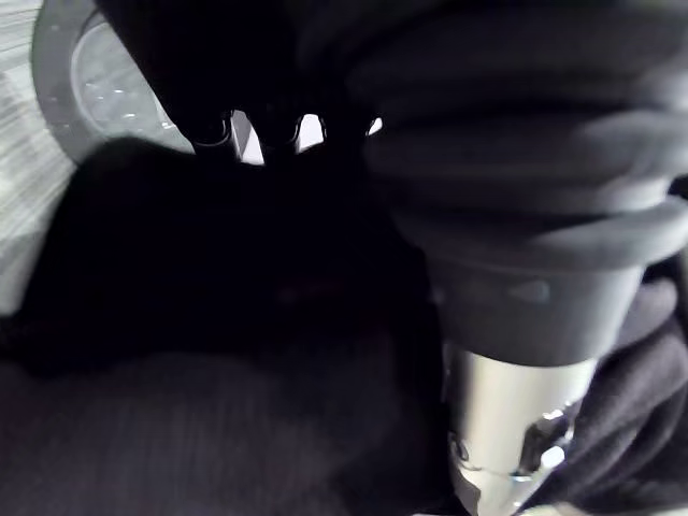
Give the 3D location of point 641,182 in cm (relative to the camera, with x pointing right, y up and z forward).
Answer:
(5.8, 1.7, 6.5)

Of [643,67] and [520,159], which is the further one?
[520,159]

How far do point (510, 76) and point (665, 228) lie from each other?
46 mm

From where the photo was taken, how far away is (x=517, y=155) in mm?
78

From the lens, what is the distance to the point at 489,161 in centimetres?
8.3

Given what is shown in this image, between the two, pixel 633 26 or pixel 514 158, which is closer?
pixel 633 26

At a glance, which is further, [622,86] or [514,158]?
[514,158]

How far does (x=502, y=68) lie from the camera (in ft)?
0.247

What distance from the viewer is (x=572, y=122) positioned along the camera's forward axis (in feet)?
0.237

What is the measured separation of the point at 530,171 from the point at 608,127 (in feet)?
0.060

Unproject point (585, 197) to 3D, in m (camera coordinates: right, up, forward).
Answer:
(0.056, 0.017, 0.078)

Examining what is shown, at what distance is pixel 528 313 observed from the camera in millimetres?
84

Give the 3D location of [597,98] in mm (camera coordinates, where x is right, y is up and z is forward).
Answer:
(51, 36, 68)

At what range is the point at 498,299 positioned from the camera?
0.087 meters

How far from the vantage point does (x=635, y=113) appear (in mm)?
57

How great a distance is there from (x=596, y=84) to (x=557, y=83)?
1.5cm

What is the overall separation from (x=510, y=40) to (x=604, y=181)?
0.038 metres

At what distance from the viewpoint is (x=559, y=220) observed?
83mm

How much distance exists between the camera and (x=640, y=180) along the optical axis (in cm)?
6.5
